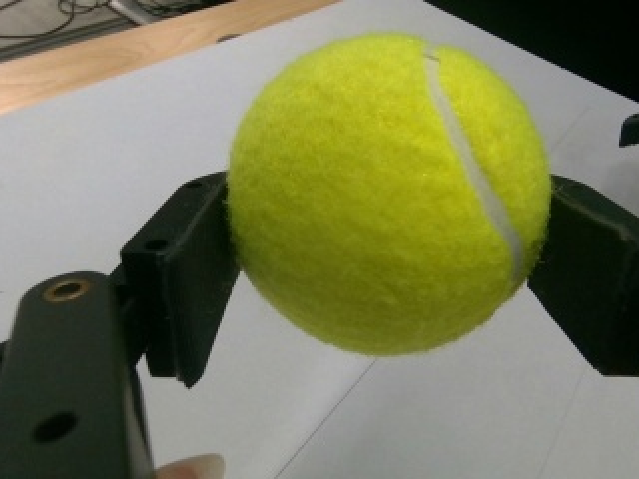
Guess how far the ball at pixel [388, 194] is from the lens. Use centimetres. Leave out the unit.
6.8
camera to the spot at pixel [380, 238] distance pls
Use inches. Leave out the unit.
2.8
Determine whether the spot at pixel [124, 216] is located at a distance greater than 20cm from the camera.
yes
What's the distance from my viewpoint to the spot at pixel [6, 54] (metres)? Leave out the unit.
1.608
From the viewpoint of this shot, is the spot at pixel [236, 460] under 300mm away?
yes
